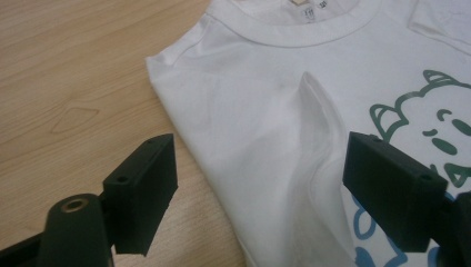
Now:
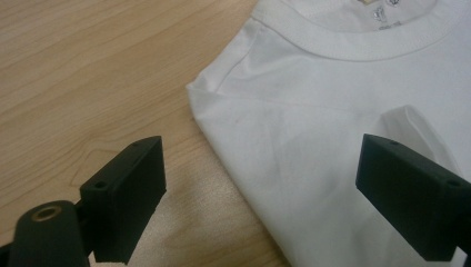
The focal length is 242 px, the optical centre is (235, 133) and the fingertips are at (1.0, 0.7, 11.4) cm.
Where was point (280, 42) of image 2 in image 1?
[226, 32]
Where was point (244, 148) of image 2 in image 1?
[187, 105]
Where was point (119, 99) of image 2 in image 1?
[96, 71]
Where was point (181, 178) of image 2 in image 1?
[138, 130]
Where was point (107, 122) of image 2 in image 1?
[85, 88]
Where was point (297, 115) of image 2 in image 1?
[231, 83]
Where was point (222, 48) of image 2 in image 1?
[181, 35]
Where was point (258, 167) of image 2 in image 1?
[194, 117]
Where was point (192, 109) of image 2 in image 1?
[149, 76]
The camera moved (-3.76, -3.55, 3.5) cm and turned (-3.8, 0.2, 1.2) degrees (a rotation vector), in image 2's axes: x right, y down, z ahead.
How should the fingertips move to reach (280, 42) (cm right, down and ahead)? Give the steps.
In image 1: (226, 32)
Lens distortion: small
Corrected for the turn = (226, 32) rotated by (3.8, -0.2, -1.2) degrees = (223, 13)
Disparity in x = 223 − 280 = -57 px
Pixels from centre = 223 − 235 = -12 px
Depth = (focal length × move right − pixels from centre × move ahead) / disparity = (242 × (-3.76) − (-12) × 3.5) / (-57) = (-909.92 − (-42)) / (-57) = -867.92 / (-57) = 15.2 cm
Right of the camera = (x − centre x) × depth / focal length = (280 − 235) × 15.2 / 242 = 2.8 cm
Down from the camera = (y − centre y) × depth / focal length = (42 − 133) × 15.2 / 242 = -5.7 cm
From the fingertips = (right, down, depth) − fingertips = (2.8, -5.7, 15.2) − (1.0, 0.7, 11.4) = (1.8, -6.4, 3.8) cm
Between the fingers? no
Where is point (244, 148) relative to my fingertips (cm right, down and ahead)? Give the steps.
In image 1: (187, 105)
Lens distortion: small
Corrected for the turn = (187, 105) rotated by (3.8, -0.2, -1.2) degrees = (185, 90)
Disparity in x = 185 − 244 = -59 px
Pixels from centre = 185 − 235 = -50 px
Depth = (focal length × move right − pixels from centre × move ahead) / disparity = (242 × (-3.76) − (-50) × 3.5) / (-59) = (-909.92 − (-175)) / (-59) = -734.92 / (-59) = 12.5 cm
Right of the camera = (x − centre x) × depth / focal length = (244 − 235) × 12.5 / 242 = 0.5 cm
Down from the camera = (y − centre y) × depth / focal length = (148 − 133) × 12.5 / 242 = 0.8 cm
From the fingertips = (right, down, depth) − fingertips = (0.5, 0.8, 12.5) − (1.0, 0.7, 11.4) = (-0.5, 0.1, 1.1) cm
Between the fingers? maybe
